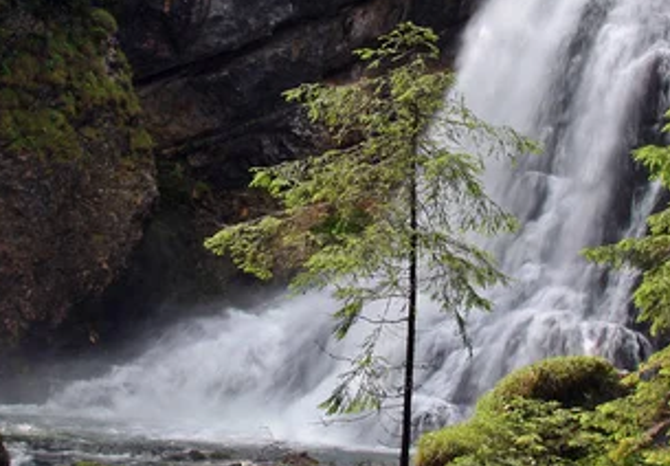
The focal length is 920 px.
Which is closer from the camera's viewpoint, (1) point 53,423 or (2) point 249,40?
(1) point 53,423

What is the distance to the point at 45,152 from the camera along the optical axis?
21378 millimetres

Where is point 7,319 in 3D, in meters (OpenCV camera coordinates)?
(-7.79, 2.06, 21.58)

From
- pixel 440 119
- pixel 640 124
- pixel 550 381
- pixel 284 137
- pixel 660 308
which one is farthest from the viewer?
pixel 284 137

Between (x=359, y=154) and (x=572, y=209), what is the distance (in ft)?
51.4

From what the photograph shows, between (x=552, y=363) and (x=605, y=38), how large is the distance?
1489 centimetres

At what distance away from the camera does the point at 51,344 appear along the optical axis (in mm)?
23507

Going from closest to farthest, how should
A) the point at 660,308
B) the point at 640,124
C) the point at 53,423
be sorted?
the point at 660,308 < the point at 53,423 < the point at 640,124

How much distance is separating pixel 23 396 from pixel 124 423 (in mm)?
3584

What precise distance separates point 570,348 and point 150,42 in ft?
46.7

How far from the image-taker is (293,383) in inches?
924

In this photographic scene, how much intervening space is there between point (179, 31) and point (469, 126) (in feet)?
62.3

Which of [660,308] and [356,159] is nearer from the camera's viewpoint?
[660,308]

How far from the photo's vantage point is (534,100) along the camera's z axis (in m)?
26.4

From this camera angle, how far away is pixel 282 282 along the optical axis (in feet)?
94.8

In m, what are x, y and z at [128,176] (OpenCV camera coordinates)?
(-5.25, -1.42, 23.04)

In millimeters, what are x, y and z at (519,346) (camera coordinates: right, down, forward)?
(3899, 2389, 19793)

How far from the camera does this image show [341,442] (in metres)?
19.4

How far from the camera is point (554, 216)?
23316 mm

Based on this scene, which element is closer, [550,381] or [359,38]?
[550,381]

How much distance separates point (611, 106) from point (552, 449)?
15002mm

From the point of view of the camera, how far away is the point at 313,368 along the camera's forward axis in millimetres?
23723

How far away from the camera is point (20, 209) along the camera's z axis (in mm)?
21079
